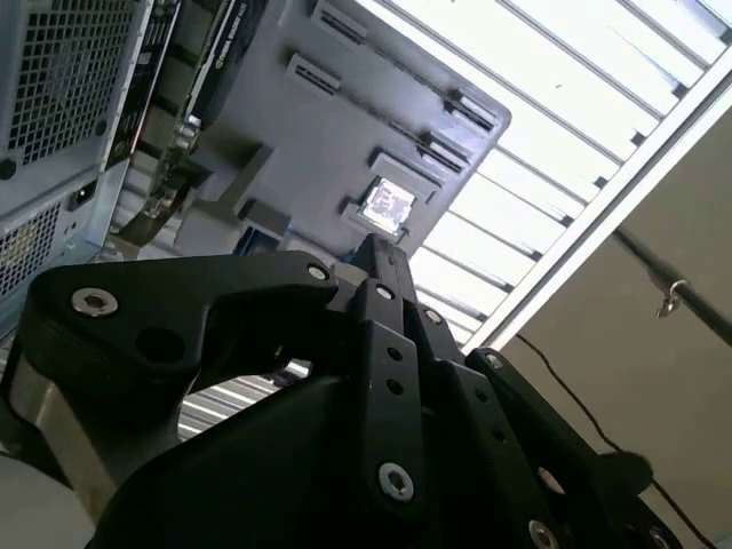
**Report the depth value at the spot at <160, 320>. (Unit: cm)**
About 7.4 centimeters from the camera.

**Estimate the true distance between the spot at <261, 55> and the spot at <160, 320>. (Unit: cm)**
Close to 28.9 centimeters.

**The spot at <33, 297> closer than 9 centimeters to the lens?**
Yep.

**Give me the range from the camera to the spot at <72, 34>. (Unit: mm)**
Looks like 203 millimeters.

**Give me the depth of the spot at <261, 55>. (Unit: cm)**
Somewhere near 31.2 centimeters.

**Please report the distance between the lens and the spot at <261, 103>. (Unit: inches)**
Roughly 12.9 inches from the viewpoint.

